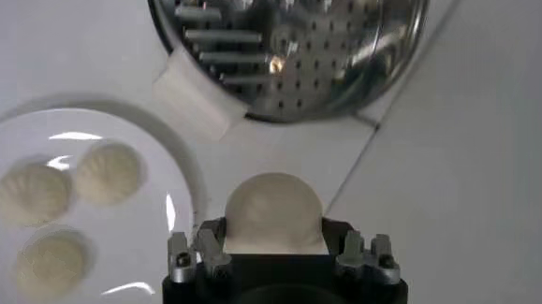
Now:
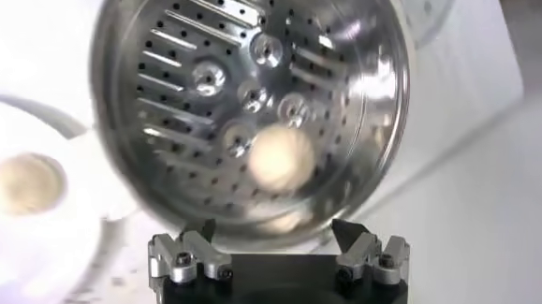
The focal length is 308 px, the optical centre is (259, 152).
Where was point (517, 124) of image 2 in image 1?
out of view
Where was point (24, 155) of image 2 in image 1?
[96, 149]
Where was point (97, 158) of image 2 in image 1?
[187, 82]
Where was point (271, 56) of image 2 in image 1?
out of view
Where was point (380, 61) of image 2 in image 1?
out of view
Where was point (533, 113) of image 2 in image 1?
out of view
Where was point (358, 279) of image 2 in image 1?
on the gripper
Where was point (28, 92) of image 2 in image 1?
[71, 94]
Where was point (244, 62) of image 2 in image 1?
out of view
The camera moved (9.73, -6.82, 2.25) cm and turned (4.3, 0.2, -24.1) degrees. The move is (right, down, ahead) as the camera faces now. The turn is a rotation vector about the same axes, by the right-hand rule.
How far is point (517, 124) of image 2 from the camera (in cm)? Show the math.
Same point in image 1: out of view, so can't triangulate
Depth ≈ 59.0 cm
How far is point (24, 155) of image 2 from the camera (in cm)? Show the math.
Same point in image 1: (96, 149)
Lens distortion: small
Without the rotation = (96, 149) rotated by (-4.3, -0.2, 24.1) degrees = (106, 105)
Shift in x = 106 − 24 = 82 px
Pixels from centre = 106 − 259 = -153 px
Depth = (focal length × move right − pixels from centre × move ahead) ÷ shift = (308 × 9.73 − (-153) × 2.25) ÷ 82 = (2996.84 − (-344.25)) ÷ 82 = 3341.09 ÷ 82 = 40.7 cm
